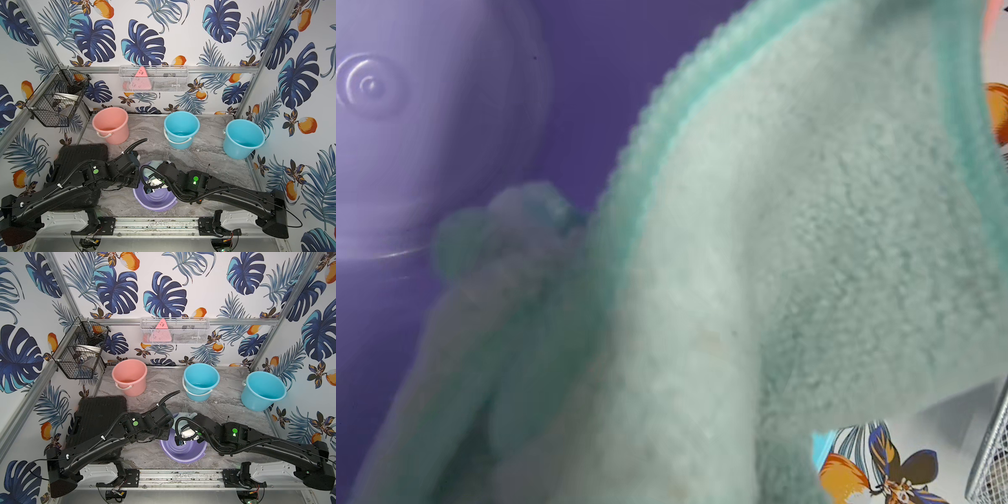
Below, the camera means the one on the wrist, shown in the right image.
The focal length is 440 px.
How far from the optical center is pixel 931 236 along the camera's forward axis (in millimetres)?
65

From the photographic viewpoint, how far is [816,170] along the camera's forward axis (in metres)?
0.065

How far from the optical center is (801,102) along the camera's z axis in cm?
6.0

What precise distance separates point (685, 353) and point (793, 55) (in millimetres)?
41

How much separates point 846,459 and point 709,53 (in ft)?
2.305

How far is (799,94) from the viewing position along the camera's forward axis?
0.060 m

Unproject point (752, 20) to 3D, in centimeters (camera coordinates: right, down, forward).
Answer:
(1.0, -2.8, 5.3)

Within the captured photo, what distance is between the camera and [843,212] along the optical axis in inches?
2.62

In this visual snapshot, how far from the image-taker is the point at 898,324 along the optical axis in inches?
2.72

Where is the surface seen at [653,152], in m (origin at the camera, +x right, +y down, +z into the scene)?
(-0.003, -0.012, 0.056)

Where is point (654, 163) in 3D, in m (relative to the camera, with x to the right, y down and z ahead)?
(-0.002, -0.011, 0.057)

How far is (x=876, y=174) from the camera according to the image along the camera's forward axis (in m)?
0.065

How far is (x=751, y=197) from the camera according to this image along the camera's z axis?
63 mm

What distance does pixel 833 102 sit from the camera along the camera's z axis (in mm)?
61
